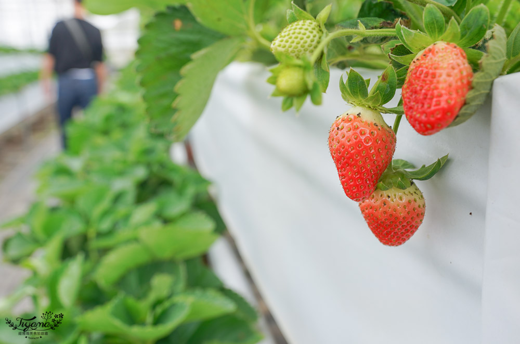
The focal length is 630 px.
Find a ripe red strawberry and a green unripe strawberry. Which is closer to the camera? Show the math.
Ripe red strawberry: at (436, 87), depth ≈ 24.5 cm
Green unripe strawberry: at (298, 38), depth ≈ 30.5 cm
Compare the depths: 24.5 < 30.5
Answer: ripe red strawberry
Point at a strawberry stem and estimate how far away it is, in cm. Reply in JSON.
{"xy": [351, 34], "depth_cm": 29.1}
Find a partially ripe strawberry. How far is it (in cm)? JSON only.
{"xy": [361, 150], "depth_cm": 28.3}
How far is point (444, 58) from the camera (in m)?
0.25
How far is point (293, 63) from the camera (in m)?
0.31
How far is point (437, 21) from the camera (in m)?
0.26
